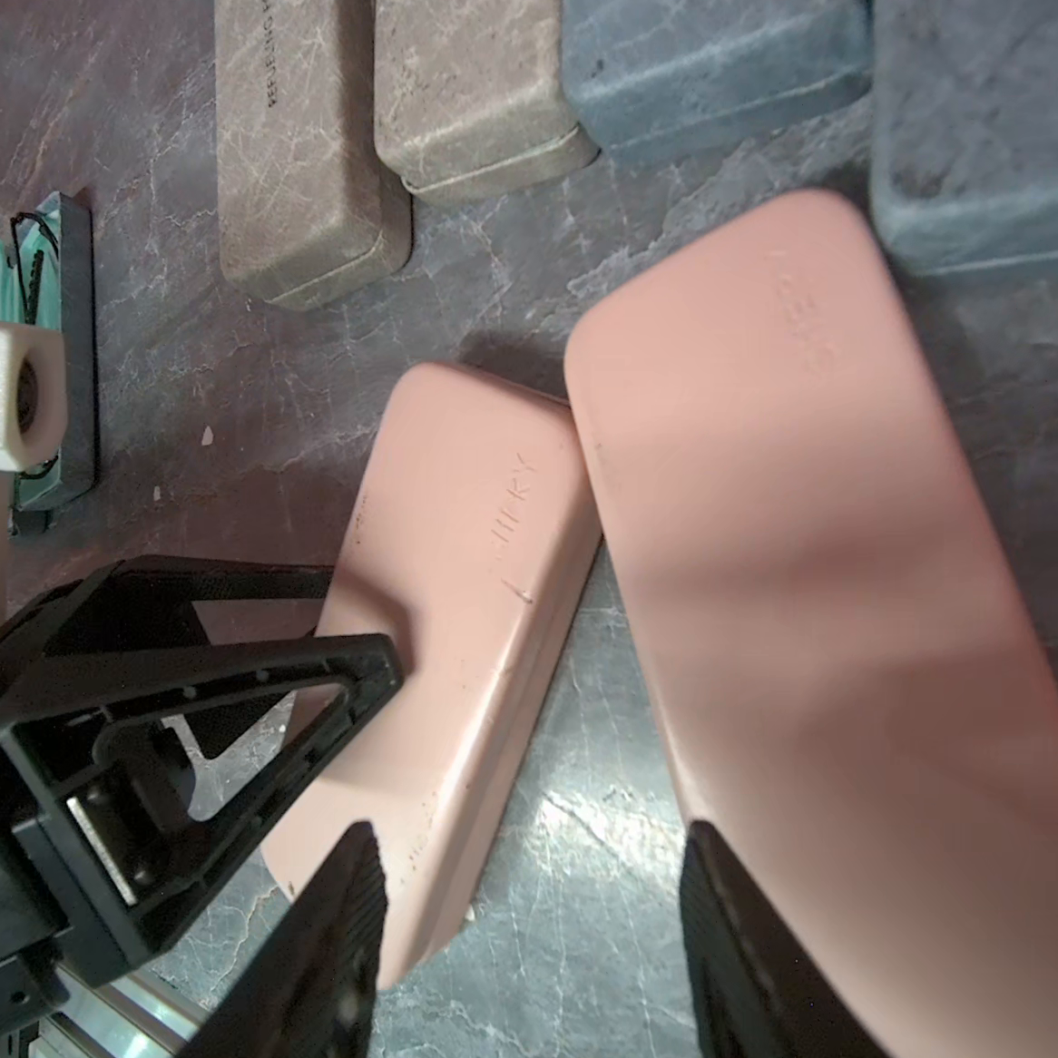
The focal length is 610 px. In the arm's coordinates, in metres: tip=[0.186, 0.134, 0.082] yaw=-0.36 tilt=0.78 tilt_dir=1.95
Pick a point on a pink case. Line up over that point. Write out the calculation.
Pink case: pixel (866, 731)
Going straight down, the gripper lands at: (688, 750)
Error right in the picture: about 0.043 m
Error up in the picture: about 0.016 m
Picture right, in the arm's axes = (cos(yaw), sin(yaw)) = (cos(-0.36), sin(-0.36)) = (0.936, -0.352)
Picture up, in the arm's axes = (-sin(yaw), cos(yaw)) = (0.352, 0.936)
Move = error right * picture right + error up * picture up = 0.043 * (0.936, -0.352) + 0.016 * (0.352, 0.936) = (0.046, 0.000) m
Target = tip + move = (0.186, 0.134) + (0.046, 0.000) = (0.232, 0.134) m
Length of the move = sqrt(0.046^2 + 0.000^2) = 0.046 m
Already lined up (within 0.02 m)? 0.046 >= 0.02, so no
